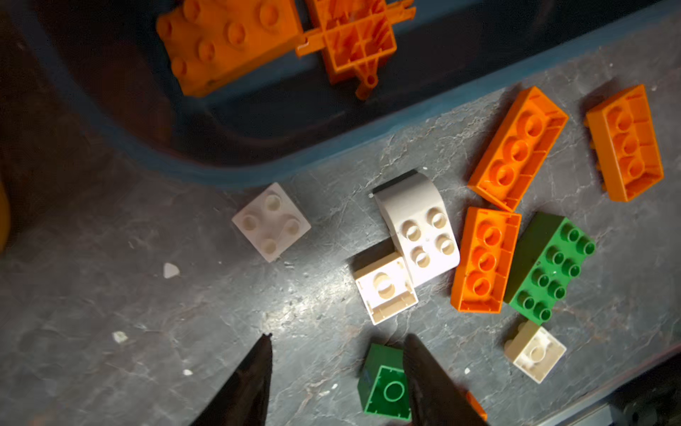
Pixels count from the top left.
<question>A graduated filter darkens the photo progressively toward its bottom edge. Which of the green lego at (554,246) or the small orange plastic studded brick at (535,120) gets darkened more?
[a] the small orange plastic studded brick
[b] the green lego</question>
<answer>[b]</answer>
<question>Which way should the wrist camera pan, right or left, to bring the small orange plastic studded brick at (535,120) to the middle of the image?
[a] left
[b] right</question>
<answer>[b]</answer>
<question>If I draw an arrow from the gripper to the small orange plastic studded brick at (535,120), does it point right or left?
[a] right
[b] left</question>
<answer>[a]</answer>
